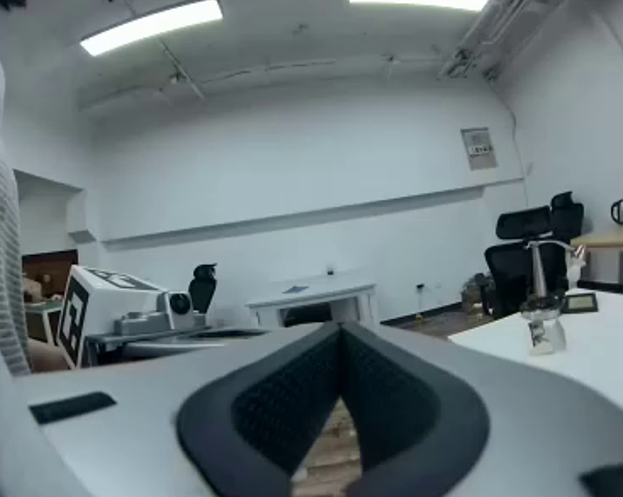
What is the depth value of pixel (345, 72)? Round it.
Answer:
261 cm.
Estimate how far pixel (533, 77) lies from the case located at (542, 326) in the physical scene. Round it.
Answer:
Close to 331 cm.
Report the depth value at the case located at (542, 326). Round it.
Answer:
Estimated at 59 cm.
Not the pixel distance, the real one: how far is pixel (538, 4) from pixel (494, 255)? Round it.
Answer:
That's roughly 283 cm.
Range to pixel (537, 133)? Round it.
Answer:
It's about 225 cm away.
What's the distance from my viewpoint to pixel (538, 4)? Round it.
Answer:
Close to 128 cm.
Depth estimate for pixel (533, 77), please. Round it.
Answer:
Its depth is about 197 cm.
